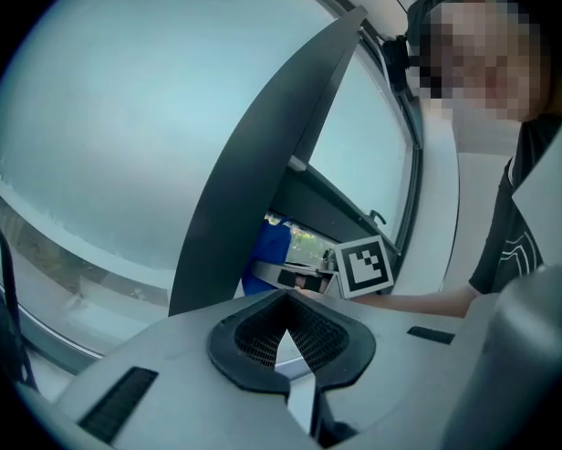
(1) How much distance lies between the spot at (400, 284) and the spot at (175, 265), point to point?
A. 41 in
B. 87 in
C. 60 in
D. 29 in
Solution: A.
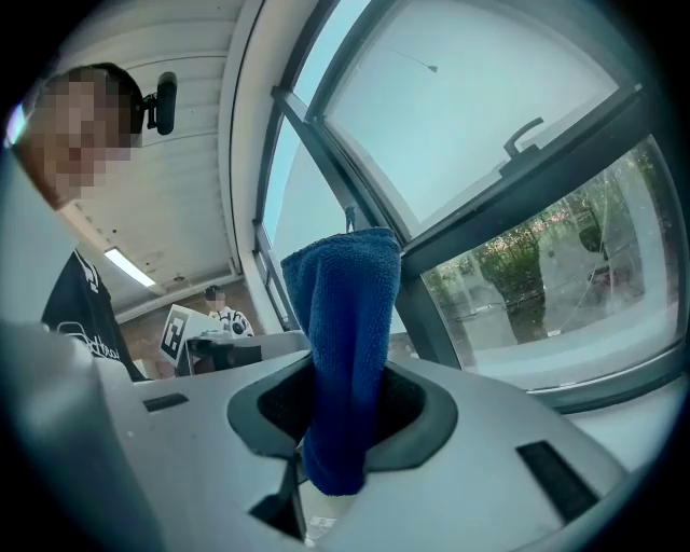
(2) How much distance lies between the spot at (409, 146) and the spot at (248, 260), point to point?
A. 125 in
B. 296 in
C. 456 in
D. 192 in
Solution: A.
